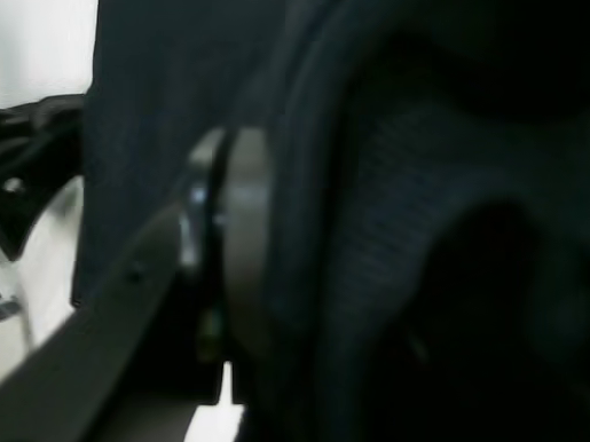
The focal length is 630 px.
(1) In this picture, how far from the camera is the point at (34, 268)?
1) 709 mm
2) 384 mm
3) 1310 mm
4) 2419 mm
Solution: 2
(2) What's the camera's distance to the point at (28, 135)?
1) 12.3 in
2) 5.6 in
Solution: 1
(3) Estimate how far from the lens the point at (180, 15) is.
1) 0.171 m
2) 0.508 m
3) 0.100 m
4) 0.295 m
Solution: 4
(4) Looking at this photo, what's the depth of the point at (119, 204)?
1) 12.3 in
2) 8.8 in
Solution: 1
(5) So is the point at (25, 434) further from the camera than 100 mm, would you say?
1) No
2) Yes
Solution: 1
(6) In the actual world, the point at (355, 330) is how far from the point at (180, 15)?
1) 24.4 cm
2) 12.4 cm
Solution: 1
